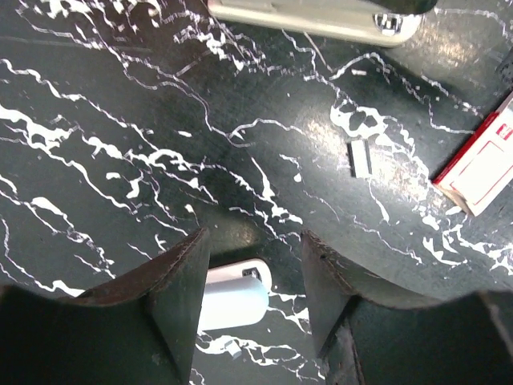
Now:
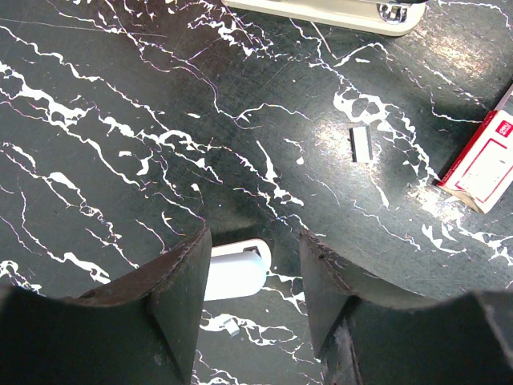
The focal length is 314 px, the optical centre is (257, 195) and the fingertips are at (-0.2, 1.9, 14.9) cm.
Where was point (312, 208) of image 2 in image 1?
[311, 226]
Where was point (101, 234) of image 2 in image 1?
[92, 260]
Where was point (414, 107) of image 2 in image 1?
[412, 119]
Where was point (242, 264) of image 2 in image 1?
[241, 290]
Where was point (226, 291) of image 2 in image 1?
[226, 320]
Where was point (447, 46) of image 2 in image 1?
[444, 56]
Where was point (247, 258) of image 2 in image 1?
[246, 285]
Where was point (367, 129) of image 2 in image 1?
[366, 144]
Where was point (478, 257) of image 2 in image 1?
[479, 268]
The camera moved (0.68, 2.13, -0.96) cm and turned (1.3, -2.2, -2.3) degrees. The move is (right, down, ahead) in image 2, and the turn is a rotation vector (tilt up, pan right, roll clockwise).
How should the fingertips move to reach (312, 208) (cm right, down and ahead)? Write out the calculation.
In image 1: (311, 226)
Lens distortion: small
Without the rotation = (311, 226) rotated by (-1.3, 2.2, 2.3) degrees = (322, 236)
Disparity in y = 236 - 208 = 28 px
Pixels from centre = 236 - 195 = 41 px
Depth = (focal length × move down - pixels from centre × move ahead) / disparity = (314 × 2.13 - 41 × (-0.96)) / 28 = (668.82 - (-39.36)) / 28 = 708.18 / 28 = 25.3 cm
Right of the camera = (x - centre x) × depth / focal length = (312 - 257) × 25.3 / 314 = 4.4 cm
Down from the camera = (y - centre y) × depth / focal length = (208 - 195) × 25.3 / 314 = 1.0 cm
Offset = (right, down, depth) - fingertips = (4.4, 1.0, 25.3) - (-0.2, 1.9, 14.9) = (4.6, -0.9, 10.4) cm
Between the fingers? no
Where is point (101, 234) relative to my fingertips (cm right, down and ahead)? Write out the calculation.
In image 1: (92, 260)
Lens distortion: small
Without the rotation = (92, 260) rotated by (-1.3, 2.2, 2.3) degrees = (104, 260)
Disparity in y = 260 - 234 = 26 px
Pixels from centre = 260 - 195 = 65 px
Depth = (focal length × move down - pixels from centre × move ahead) / disparity = (314 × 2.13 - 65 × (-0.96)) / 26 = (668.82 - (-62.4)) / 26 = 731.22 / 26 = 28.1 cm
Right of the camera = (x - centre x) × depth / focal length = (101 - 257) × 28.1 / 314 = -14.0 cm
Down from the camera = (y - centre y) × depth / focal length = (234 - 195) × 28.1 / 314 = 3.5 cm
Offset = (right, down, depth) - fingertips = (-14.0, 3.5, 28.1) - (-0.2, 1.9, 14.9) = (-13.8, 1.6, 13.2) cm
Between the fingers? no
